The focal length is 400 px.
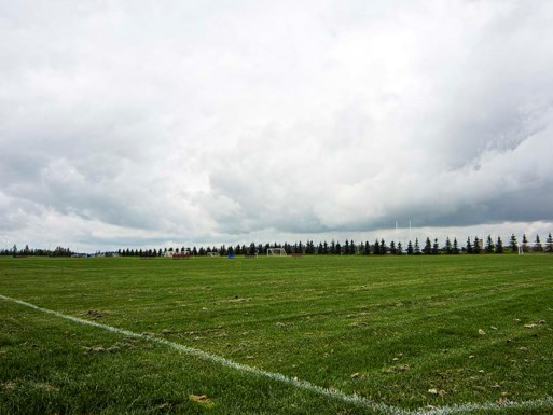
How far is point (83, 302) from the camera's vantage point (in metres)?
12.5

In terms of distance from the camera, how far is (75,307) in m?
11.2

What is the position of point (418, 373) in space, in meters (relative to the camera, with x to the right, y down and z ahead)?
(1.88, 2.24, 5.22)

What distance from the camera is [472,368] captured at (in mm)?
5494

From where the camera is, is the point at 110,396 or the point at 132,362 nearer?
the point at 110,396

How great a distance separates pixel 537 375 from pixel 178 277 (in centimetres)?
2179

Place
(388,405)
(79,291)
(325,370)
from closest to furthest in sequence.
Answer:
(388,405) < (325,370) < (79,291)

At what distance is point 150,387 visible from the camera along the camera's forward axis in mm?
4571

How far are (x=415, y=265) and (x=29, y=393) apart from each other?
124 feet

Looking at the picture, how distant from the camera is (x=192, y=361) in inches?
227

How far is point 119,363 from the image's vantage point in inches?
217

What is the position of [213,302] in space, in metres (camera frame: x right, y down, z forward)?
(-2.02, 3.12, 12.53)

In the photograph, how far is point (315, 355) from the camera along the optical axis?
242 inches

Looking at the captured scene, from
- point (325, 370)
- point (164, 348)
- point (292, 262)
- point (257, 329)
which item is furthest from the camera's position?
point (292, 262)

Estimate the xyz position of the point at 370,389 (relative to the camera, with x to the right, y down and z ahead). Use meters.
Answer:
(1.09, 2.17, 4.58)

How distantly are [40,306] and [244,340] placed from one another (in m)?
7.55

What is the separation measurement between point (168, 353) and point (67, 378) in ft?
5.68

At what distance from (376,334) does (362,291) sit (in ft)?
26.1

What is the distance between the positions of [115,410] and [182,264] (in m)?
44.9

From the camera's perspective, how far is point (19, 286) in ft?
59.1

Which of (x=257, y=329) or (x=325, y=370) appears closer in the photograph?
(x=325, y=370)

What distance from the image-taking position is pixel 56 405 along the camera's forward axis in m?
3.90

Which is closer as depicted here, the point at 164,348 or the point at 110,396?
the point at 110,396
